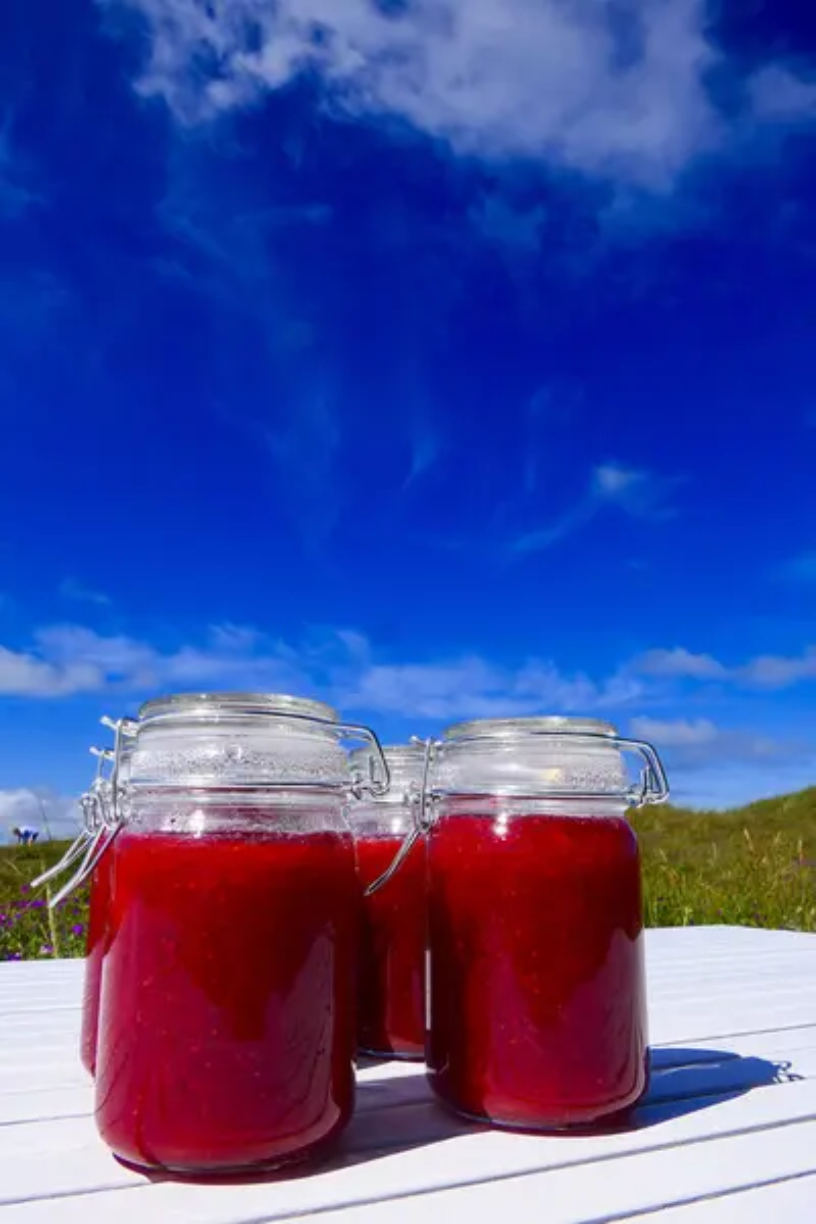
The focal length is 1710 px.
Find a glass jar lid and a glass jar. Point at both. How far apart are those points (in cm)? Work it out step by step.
Glass jar lid: at (249, 745), depth ~ 60.1 cm
Glass jar: at (231, 939), depth ~ 57.2 cm
Gap in the image plane ~ 6.3 cm
Depth gap = 60.1 - 57.2 = 2.9 cm
Total distance = sqrt(gap in the image plane**2 + depth gap**2) = sqrt(6.3**2 + 2.9**2) = 6.9 cm
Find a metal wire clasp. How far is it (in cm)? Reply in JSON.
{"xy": [100, 808], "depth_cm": 69.4}
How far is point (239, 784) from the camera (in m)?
0.592
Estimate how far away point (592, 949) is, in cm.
62.2
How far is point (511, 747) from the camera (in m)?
0.645
